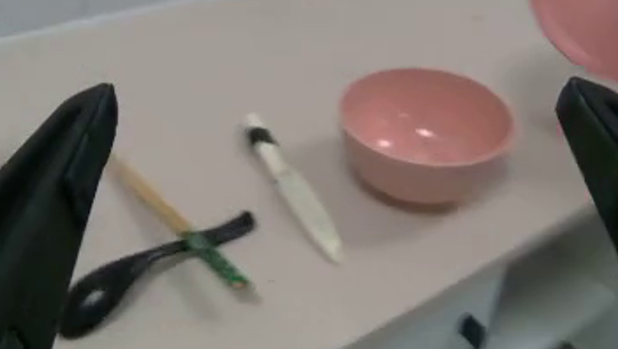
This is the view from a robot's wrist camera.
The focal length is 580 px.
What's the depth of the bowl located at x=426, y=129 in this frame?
It's 550 mm away.
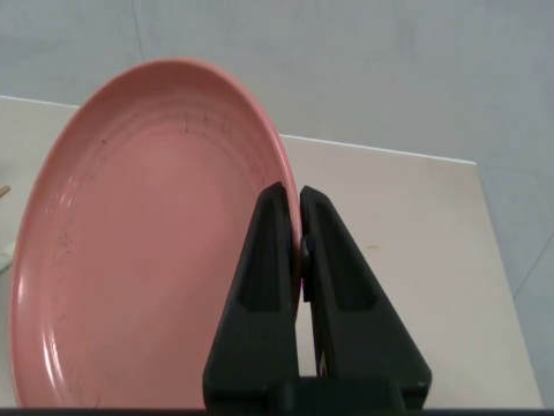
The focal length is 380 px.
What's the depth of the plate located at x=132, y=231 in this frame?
It's 167 mm away.
